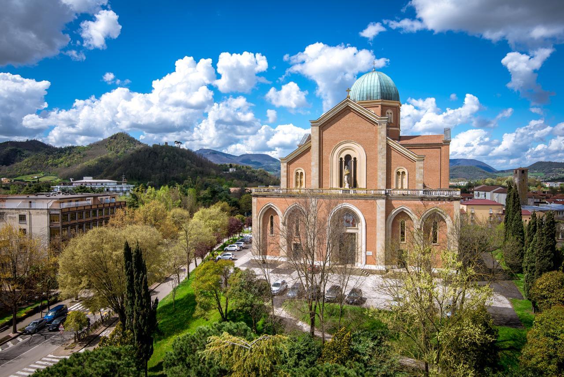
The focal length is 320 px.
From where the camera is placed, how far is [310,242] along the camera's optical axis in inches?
722

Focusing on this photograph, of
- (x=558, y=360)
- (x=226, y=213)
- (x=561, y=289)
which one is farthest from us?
(x=226, y=213)

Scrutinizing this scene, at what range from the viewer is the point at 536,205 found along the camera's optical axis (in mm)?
64688

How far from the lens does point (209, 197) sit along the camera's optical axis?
66125 millimetres

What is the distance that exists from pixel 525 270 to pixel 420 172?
1108cm

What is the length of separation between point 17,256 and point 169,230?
681 inches

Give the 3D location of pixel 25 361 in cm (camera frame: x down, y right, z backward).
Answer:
(1101, -1630, -2017)

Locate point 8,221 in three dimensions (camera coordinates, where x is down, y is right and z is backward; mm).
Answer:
(3804, -31468, -36500)

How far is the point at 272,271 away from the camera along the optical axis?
29.9m

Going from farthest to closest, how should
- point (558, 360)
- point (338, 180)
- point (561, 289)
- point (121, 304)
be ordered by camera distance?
point (338, 180)
point (121, 304)
point (561, 289)
point (558, 360)

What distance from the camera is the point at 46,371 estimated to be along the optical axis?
12.2m

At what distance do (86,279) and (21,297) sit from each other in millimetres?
10844

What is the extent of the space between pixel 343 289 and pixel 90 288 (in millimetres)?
18684

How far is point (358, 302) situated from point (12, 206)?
43.0 metres

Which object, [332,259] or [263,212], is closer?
[332,259]

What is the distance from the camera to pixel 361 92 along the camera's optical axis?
1471 inches

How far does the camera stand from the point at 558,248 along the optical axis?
32.1 metres

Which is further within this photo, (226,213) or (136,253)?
(226,213)

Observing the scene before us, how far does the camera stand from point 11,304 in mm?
27000

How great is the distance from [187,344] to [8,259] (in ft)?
72.2

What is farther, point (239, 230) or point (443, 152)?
point (239, 230)

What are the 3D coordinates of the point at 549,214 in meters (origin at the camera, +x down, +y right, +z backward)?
(1.85, 19.05, -22.61)

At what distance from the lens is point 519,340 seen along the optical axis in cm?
1812
